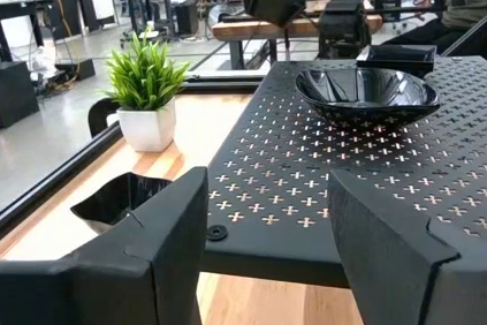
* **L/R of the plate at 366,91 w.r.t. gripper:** Right.
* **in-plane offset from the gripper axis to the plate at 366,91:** Right 10.0 centimetres, then down 3.1 centimetres.
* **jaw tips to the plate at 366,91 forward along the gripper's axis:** 22.2 centimetres.
